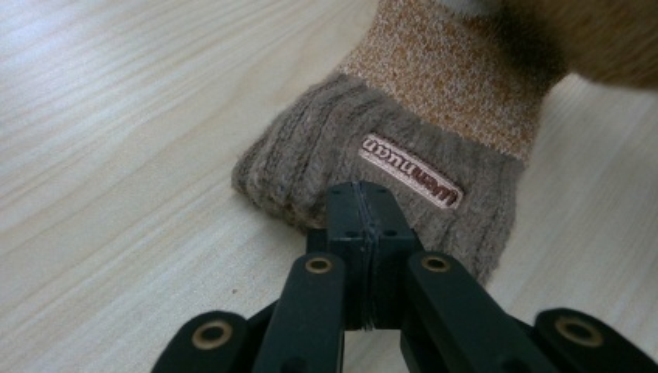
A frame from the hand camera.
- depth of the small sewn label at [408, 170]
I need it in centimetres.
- 11.5 centimetres
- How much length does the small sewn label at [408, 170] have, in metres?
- 0.037 metres
